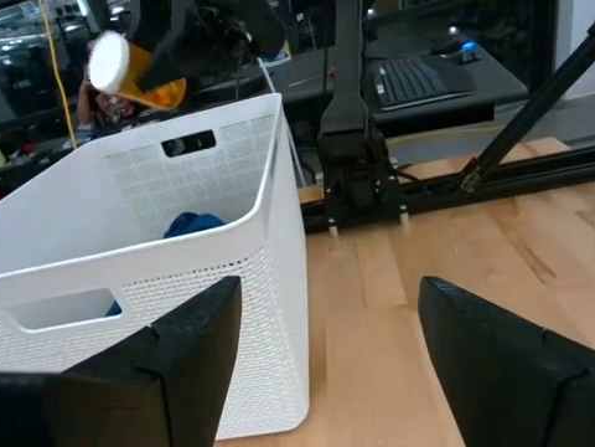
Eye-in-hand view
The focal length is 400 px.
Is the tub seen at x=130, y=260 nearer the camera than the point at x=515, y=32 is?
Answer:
Yes
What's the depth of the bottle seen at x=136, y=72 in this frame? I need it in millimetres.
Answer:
324 mm
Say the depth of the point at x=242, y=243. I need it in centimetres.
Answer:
23.8 cm
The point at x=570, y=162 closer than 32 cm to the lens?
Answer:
No
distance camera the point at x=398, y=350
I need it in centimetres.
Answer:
39.8 cm
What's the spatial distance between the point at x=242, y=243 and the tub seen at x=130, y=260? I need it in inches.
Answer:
2.7 in
